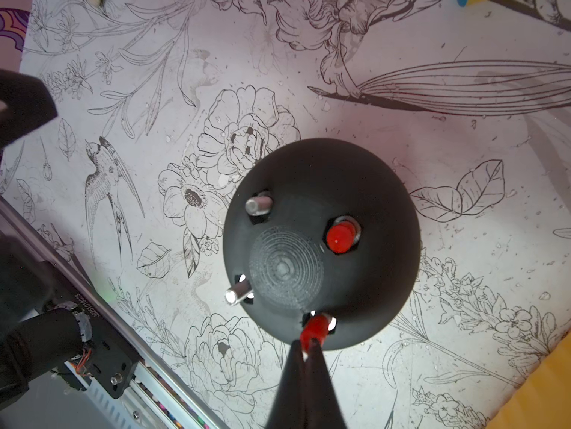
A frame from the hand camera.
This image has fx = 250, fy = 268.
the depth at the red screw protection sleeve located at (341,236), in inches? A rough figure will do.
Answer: The camera is 4 in from the red screw protection sleeve located at (341,236).
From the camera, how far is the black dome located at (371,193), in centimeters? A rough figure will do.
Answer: About 11 cm from the camera.
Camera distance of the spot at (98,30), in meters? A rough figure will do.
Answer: Its depth is about 0.30 m.
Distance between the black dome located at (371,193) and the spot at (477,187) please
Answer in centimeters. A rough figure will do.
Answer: Somewhere around 12 cm.
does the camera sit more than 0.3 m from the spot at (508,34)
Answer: no
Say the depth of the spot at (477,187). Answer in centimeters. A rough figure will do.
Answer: It's roughly 17 cm from the lens.
